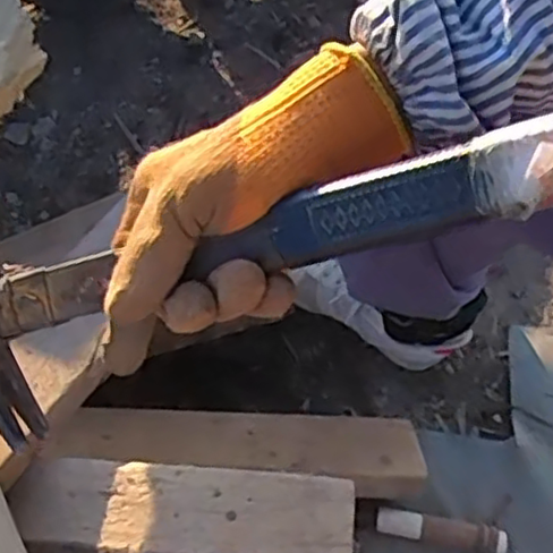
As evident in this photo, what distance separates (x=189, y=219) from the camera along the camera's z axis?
1.120ft

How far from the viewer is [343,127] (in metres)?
0.354

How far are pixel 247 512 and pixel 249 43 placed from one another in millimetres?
758

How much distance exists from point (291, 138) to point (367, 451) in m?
0.507

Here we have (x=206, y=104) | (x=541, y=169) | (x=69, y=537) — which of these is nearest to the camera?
(x=541, y=169)

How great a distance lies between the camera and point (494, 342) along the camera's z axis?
88.7 centimetres

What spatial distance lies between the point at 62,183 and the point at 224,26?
1.097 ft

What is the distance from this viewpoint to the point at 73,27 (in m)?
1.143

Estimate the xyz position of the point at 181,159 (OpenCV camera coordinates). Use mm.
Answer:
(-44, -54, 353)

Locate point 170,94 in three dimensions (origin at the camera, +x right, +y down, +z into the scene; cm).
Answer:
(-15.0, -25.7, 108.1)

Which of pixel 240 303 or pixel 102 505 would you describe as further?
pixel 102 505

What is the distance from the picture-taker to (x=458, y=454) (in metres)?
0.831

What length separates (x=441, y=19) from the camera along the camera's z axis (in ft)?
1.105

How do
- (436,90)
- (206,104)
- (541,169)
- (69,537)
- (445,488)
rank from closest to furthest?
(541,169), (436,90), (69,537), (445,488), (206,104)

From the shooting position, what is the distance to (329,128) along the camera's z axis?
0.351 meters

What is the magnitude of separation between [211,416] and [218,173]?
51.9 centimetres

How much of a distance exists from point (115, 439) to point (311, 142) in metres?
0.496

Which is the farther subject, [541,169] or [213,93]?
[213,93]

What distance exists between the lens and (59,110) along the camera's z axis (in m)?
1.081

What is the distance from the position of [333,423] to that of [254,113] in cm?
52.6

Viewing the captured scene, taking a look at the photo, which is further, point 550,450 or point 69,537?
point 550,450

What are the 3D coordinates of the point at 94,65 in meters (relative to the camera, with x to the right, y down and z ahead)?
(-0.266, -0.308, 1.113)

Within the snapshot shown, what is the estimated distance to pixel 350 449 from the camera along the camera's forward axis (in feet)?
2.571
